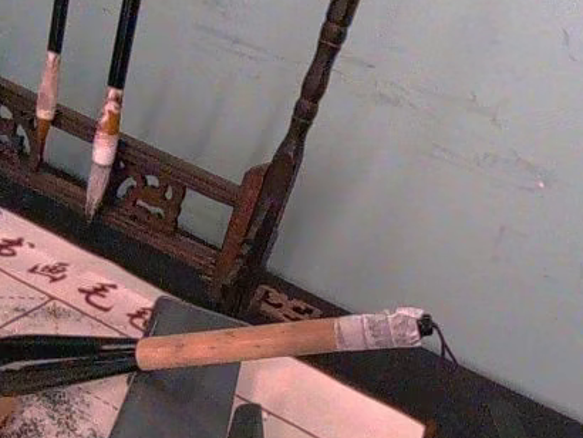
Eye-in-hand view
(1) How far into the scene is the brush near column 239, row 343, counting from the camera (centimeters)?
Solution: 21.4 cm.
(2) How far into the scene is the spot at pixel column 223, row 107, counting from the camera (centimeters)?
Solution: 44.2 cm.
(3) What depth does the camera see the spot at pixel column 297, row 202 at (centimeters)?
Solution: 44.4 cm.
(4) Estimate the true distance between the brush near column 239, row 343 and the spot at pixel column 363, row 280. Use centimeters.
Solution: 24.1 cm.
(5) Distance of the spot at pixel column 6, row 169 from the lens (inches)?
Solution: 14.3 in.
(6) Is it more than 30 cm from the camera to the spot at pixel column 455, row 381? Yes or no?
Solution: Yes.
